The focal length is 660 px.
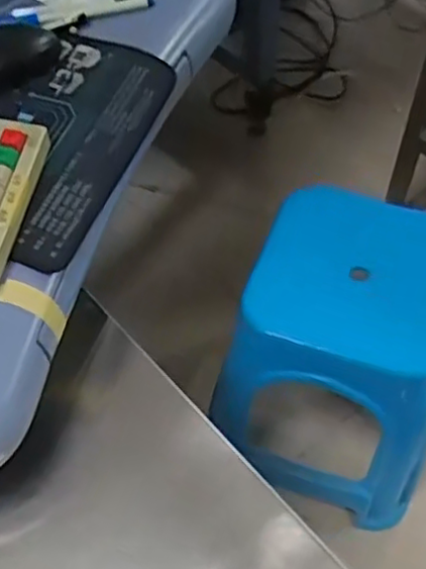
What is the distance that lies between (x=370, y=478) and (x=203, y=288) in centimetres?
60.7

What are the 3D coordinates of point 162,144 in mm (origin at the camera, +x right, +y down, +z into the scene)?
(-122, -330, 1610)

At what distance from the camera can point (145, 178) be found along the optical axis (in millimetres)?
1619

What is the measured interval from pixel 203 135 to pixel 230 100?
0.169 m

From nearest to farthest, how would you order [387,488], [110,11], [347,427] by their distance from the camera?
[110,11], [387,488], [347,427]

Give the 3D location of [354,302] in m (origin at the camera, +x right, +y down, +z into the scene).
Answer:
(0.184, 0.025, 0.868)

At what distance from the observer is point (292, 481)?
1065 millimetres

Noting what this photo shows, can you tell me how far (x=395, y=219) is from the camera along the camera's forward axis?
3.035ft

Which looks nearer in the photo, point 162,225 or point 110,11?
point 110,11

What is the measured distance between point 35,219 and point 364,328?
475 millimetres

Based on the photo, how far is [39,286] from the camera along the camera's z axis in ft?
1.660

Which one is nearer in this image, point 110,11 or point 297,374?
point 110,11

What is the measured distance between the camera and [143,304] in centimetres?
148.3

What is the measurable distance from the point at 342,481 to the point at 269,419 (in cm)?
28.1

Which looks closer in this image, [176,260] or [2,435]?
[2,435]

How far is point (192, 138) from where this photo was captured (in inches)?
64.45

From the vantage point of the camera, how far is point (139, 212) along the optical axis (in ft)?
4.925

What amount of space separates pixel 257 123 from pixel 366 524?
3.193 ft

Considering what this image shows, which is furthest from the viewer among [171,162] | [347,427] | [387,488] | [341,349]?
[171,162]

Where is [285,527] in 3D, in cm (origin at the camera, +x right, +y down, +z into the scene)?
(5.5, 18.5, 49.3)

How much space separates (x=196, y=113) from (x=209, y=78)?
291 mm

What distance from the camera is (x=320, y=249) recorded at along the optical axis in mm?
894

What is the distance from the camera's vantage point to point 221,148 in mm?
1673
